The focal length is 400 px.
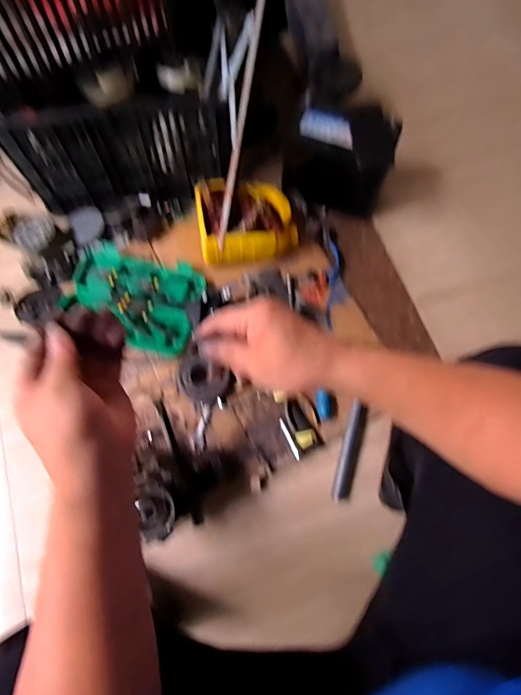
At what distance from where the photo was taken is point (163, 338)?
0.87 meters

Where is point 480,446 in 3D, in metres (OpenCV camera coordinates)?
(0.176, 0.079, 0.322)

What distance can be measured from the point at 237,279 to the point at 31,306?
488mm

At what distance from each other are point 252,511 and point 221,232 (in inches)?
22.19

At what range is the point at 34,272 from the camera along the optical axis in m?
0.96

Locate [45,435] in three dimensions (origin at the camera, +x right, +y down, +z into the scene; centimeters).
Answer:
(-15.2, 6.2, 28.4)

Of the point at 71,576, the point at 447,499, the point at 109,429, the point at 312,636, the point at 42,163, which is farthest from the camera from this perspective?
the point at 42,163

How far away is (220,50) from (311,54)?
43.3 cm

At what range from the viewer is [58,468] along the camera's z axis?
0.28 meters

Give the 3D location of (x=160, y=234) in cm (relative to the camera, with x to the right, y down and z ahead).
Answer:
(-24.8, -28.2, 100.0)

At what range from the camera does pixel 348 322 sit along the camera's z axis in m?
0.94

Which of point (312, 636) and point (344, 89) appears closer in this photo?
point (312, 636)

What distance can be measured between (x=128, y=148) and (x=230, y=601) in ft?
3.15

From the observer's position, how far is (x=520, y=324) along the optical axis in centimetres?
193.2

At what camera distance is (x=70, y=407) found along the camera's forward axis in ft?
0.94

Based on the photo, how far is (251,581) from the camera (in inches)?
30.45

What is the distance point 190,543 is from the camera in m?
0.77

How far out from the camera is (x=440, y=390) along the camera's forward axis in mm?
315

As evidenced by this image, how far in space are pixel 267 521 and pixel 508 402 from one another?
24.14 inches

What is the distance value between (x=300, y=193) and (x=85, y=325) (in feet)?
2.69

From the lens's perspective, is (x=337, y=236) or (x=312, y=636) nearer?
(x=312, y=636)

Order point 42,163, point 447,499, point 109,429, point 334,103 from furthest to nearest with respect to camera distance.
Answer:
point 334,103
point 42,163
point 447,499
point 109,429
